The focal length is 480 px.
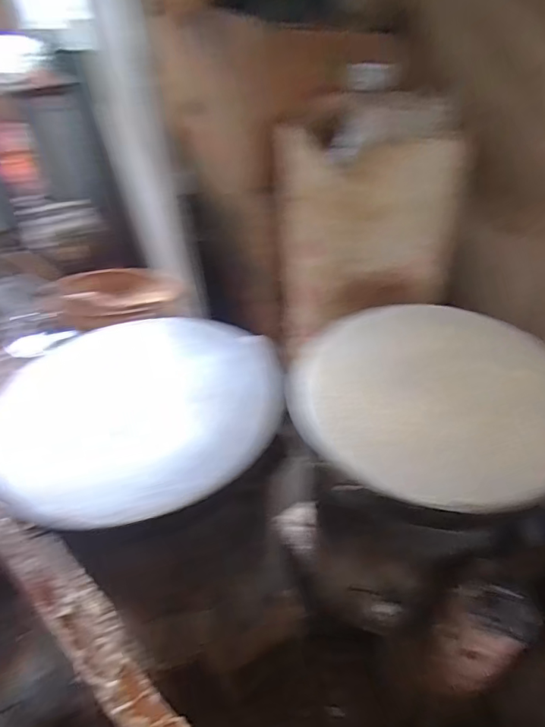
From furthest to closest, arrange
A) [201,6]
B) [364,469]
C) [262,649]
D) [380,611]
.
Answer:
[201,6], [262,649], [380,611], [364,469]

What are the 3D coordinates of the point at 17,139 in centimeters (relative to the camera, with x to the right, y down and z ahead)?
(-101.4, -88.1, 203.5)

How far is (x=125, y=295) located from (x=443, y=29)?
1056 millimetres

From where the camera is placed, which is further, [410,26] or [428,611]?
[410,26]

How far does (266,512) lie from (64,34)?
1844 millimetres

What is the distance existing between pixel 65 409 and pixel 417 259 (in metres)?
0.660

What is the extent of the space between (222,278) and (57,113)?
3.716ft

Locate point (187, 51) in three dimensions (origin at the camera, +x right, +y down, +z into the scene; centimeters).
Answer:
(-18.1, -67.0, 110.4)

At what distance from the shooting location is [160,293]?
1602 millimetres

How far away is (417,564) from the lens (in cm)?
63.7

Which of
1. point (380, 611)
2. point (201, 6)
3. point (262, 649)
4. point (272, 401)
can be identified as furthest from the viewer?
point (201, 6)

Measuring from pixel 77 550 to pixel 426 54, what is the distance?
1.126 meters

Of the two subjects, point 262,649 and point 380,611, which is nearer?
point 380,611

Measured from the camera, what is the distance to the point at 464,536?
59.5 cm

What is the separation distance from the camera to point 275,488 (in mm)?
1084

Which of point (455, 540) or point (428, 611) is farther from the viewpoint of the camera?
point (428, 611)

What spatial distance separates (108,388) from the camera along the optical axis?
2.344ft

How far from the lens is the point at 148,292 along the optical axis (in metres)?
1.580

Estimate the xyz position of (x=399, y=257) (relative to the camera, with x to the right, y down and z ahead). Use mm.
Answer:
(242, -198, 911)

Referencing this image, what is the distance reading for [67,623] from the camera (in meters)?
0.322

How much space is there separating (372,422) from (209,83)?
90.4 centimetres

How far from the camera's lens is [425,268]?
90.9cm

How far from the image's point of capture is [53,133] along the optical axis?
1942 mm
